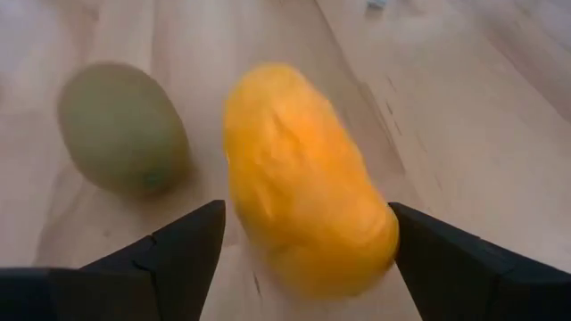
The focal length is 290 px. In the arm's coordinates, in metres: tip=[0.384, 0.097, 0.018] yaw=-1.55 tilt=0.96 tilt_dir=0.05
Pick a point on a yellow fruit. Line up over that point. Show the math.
Yellow fruit: at (303, 178)
Spot straight below the gripper: (311, 211)
Offset right in the image ≈ -0.003 m
Offset up in the image ≈ -0.003 m
Image right, in the arm's axes = (cos(yaw), sin(yaw)) = (cos(-1.55), sin(-1.55)) = (0.021, -1.000)
Image up, in the arm's axes = (-sin(yaw), cos(yaw)) = (1.000, 0.021)
Move = offset right * image right + offset up * image up = -0.003 * (0.021, -1.000) + (-0.003) * (1.000, 0.021) = (-0.003, 0.003) m
Goal = tip + move = (0.384, 0.097) + (-0.003, 0.003) = (0.381, 0.100) m
Length of the move = sqrt((-0.003)^2 + 0.003^2) = 0.004 m
Lined up to begin with (within 0.02 m)? 0.004 < 0.02, so yes
